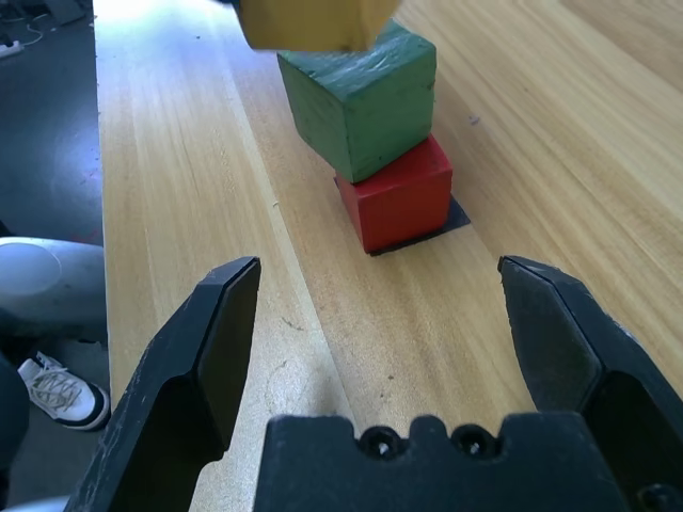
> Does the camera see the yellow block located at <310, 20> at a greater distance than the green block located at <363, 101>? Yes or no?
no
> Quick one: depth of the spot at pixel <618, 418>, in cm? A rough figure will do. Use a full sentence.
Relative to the camera, the spot at pixel <618, 418> sits at a depth of 8 centimeters.
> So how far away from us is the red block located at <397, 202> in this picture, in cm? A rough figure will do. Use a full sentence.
The estimated depth of the red block located at <397, 202> from the camera is 17 centimeters.
